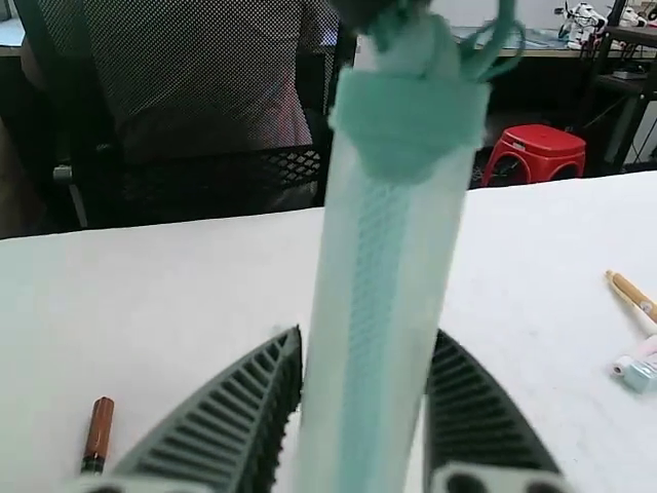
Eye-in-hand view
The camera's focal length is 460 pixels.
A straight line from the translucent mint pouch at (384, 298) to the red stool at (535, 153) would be 186 cm long.
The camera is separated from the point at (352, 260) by 10 cm.
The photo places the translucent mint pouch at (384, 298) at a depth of 10 cm.
